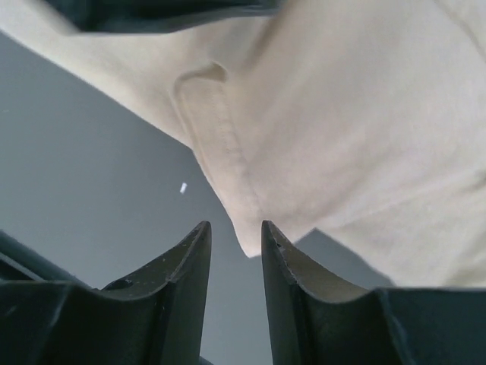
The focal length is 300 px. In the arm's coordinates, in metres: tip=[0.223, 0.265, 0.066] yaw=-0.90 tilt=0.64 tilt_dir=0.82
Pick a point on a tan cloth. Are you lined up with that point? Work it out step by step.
Tan cloth: at (331, 115)
Spot straight below the gripper: (245, 195)
Gap right in the picture ~ 0.051 m
Gap up in the picture ~ 0.054 m
Picture right, in the arm's axes = (cos(yaw), sin(yaw)) = (cos(-0.90), sin(-0.90)) = (0.622, -0.783)
Picture up, in the arm's axes = (-sin(yaw), cos(yaw)) = (0.783, 0.622)
Move = gap right * picture right + gap up * picture up = 0.051 * (0.622, -0.783) + 0.054 * (0.783, 0.622) = (0.074, -0.006) m
Goal = tip + move = (0.223, 0.265) + (0.074, -0.006) = (0.297, 0.259) m
Length of the move = sqrt(0.074**2 + (-0.006)**2) = 0.074 m
Lined up (within 0.02 m)? 0.074 >= 0.02, so no
